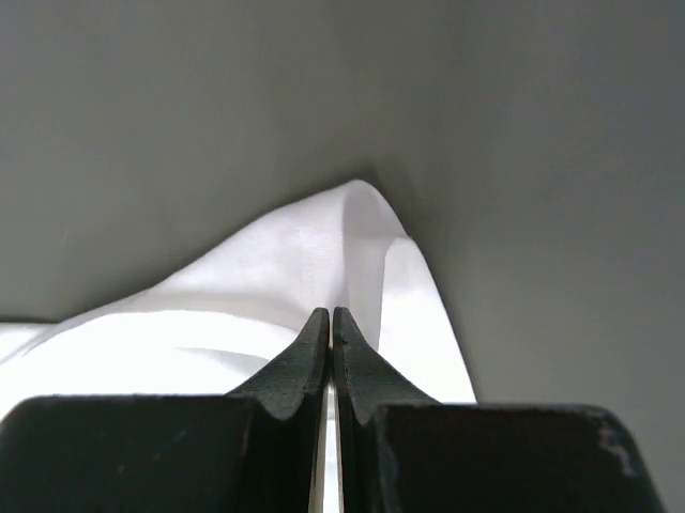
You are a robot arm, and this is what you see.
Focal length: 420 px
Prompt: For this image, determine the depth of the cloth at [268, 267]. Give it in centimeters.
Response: I'd say 19.0 cm.

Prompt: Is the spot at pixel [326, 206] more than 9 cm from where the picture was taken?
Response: yep

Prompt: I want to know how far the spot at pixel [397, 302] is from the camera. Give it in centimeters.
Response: 17.8 cm or so.

